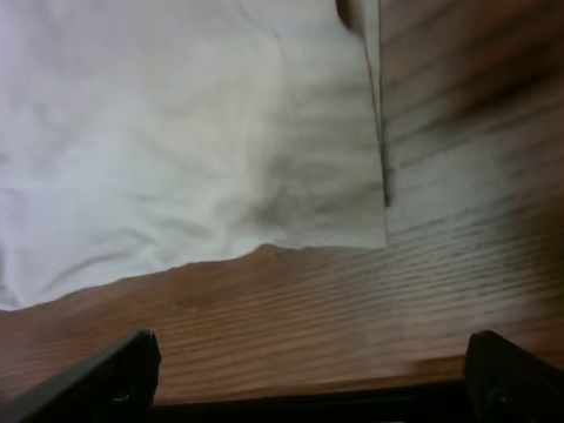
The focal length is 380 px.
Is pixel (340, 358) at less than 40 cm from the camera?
yes

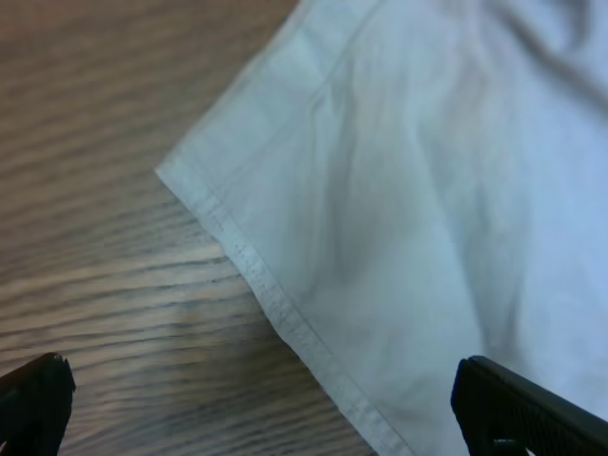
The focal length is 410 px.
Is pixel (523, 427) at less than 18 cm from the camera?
yes

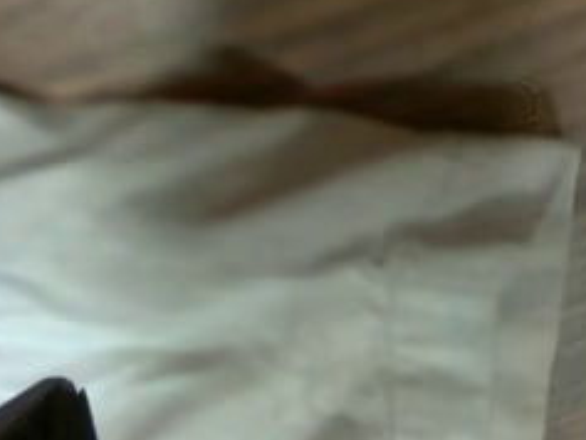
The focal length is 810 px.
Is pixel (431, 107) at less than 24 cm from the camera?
yes

